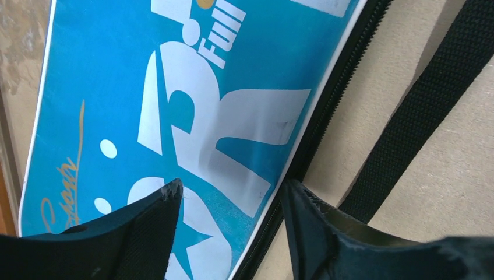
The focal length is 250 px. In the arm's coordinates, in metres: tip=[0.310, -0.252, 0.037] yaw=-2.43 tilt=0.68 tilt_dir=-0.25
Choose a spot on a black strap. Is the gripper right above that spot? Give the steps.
Black strap: pixel (462, 56)
Where the gripper would land: (246, 177)
Gap right in the image: about 0.098 m
Gap up in the image: about 0.072 m
Image right, in the arm's axes = (cos(yaw), sin(yaw)) = (cos(-2.43), sin(-2.43)) = (-0.757, -0.653)
Image up, in the arm's axes = (-sin(yaw), cos(yaw)) = (0.653, -0.757)
Move = gap right * image right + gap up * image up = 0.098 * (-0.757, -0.653) + 0.072 * (0.653, -0.757) = (-0.027, -0.118) m
New position = tip + move = (0.310, -0.252) + (-0.027, -0.118) = (0.283, -0.370) m
Distance to move = sqrt((-0.027)^2 + (-0.118)^2) = 0.121 m
Lined up (within 0.02 m)? 0.121 >= 0.02, so no
